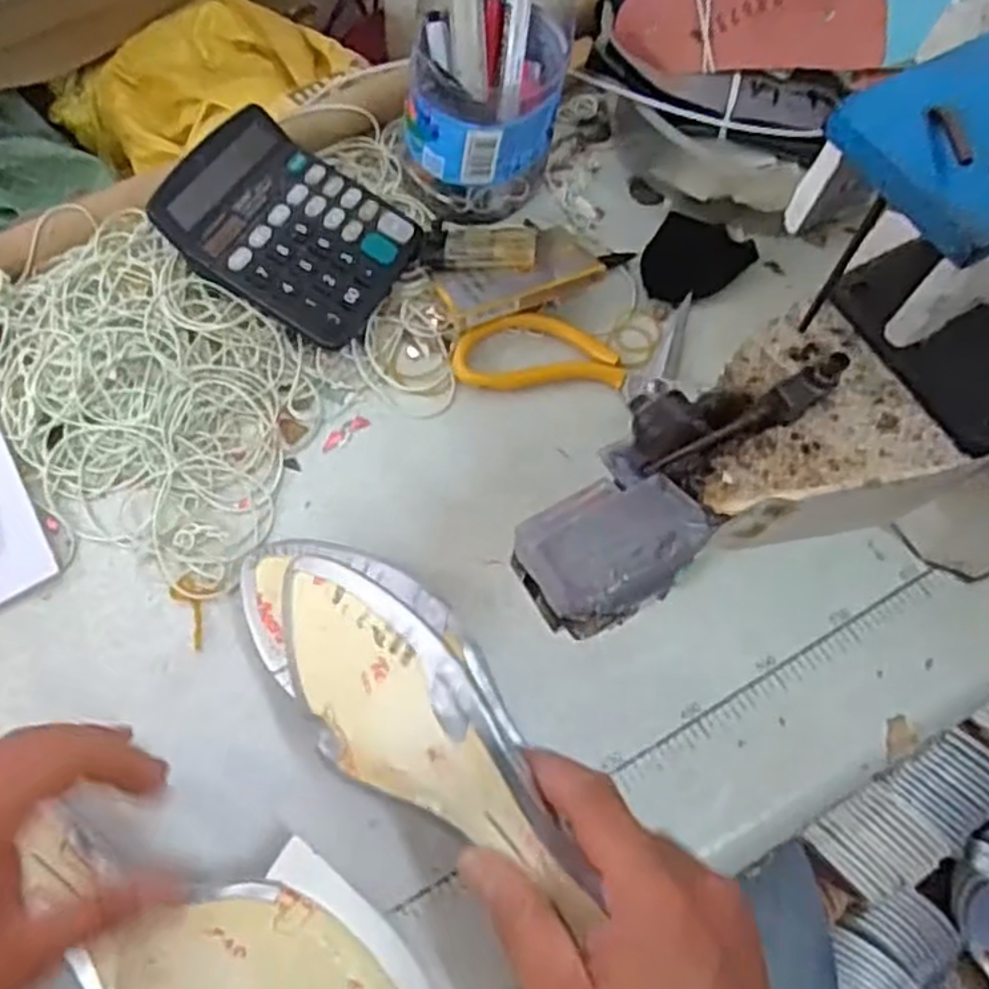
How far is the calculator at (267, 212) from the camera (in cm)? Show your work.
Edges: (183, 157), (381, 304)
Actual size ≈ 15.4 cm
Size in the image = √((381 − 183)² + (304 − 157)²) = 247 px
Focal length ≈ 870 px
Depth = focal length × actual size ÷ size in the image = 870 × 15.4 ÷ 247 = 54.2 cm
